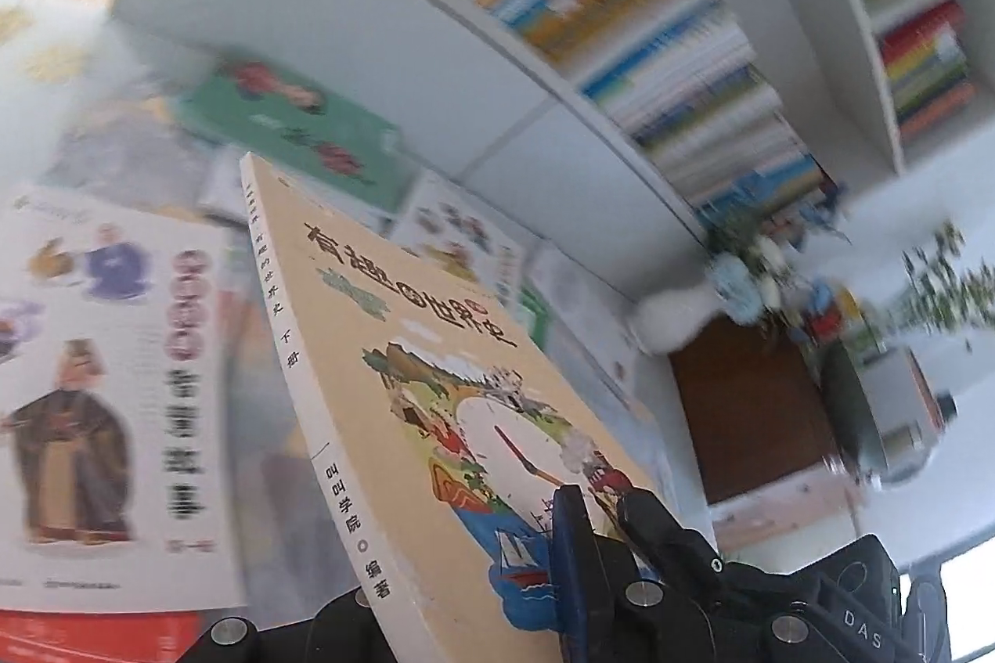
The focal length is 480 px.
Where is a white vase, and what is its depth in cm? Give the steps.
Location: (665, 321)
Edge pixels: (665, 290), (690, 341)
Size in the image = √((690 − 665)² + (341 − 290)²) = 57 px
Physical size ≈ 8.8 cm
Depth = focal length × physical size / size in the image = 480 × 8.8 / 57 = 74.1 cm
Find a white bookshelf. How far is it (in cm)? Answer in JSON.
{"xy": [268, 6], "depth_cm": 30.9}
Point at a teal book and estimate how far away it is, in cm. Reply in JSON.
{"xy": [264, 109], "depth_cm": 34.3}
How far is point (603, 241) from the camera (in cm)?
68.4
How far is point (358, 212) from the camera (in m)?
0.38
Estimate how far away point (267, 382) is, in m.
0.27
